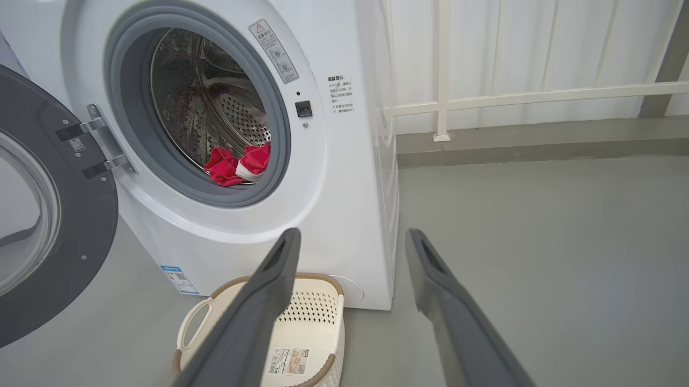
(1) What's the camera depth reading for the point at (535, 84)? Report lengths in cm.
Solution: 101 cm
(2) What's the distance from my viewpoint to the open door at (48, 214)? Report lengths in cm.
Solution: 40 cm
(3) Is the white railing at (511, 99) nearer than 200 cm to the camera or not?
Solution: yep
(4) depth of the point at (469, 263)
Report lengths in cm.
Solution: 65 cm
